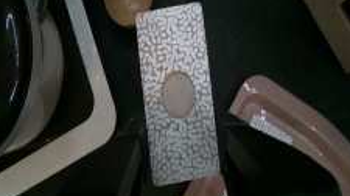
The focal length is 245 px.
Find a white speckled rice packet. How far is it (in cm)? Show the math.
Position in the image: (176, 94)
Edges: (143, 98), (211, 90)
Apparent size = √((211 − 143)² + (98 − 90)²) = 68 px
Physical size ≈ 3.3 cm
Depth = focal length × physical size ÷ apparent size = 245 × 3.3 ÷ 68 = 11.9 cm
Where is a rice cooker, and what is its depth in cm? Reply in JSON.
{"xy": [16, 34], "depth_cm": 14.2}
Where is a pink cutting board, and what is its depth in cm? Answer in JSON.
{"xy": [304, 143], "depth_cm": 21.9}
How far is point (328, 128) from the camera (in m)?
0.219
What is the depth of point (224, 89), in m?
0.231
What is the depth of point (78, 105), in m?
0.222
